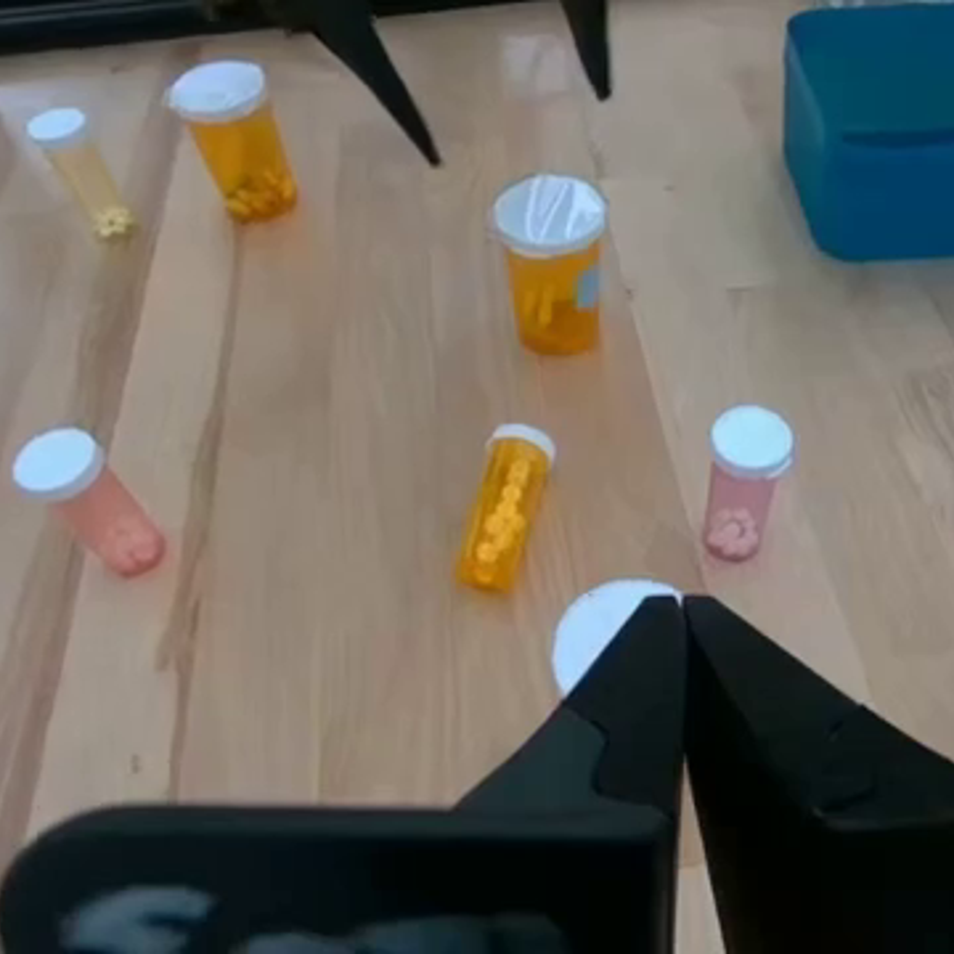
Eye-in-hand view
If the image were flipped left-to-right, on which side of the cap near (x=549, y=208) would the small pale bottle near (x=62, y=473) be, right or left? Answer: right
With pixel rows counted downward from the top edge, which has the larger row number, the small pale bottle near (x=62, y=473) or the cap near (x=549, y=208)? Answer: the small pale bottle
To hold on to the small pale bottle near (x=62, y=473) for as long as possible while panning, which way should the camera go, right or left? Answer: left
